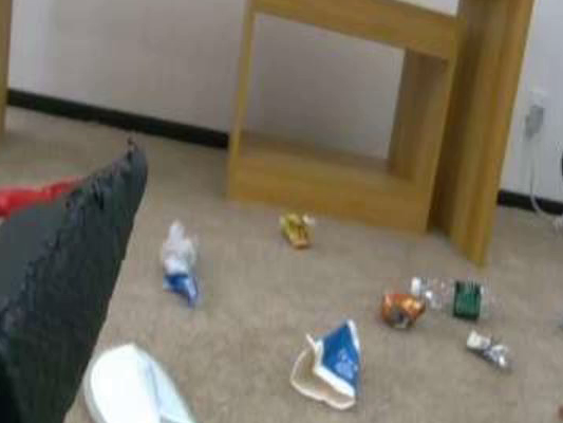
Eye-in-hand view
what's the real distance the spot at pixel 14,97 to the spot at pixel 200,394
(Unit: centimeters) They're about 135.6 cm apart.
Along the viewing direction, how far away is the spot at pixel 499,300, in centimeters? Roughly 115.5 cm.
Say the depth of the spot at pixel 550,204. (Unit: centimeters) The camera is 202.6 cm from the spot at pixel 550,204.
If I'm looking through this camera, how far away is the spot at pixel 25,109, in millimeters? 1727 mm.
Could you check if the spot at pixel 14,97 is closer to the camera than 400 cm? Yes
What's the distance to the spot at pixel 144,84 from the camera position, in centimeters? Around 176.3 cm.
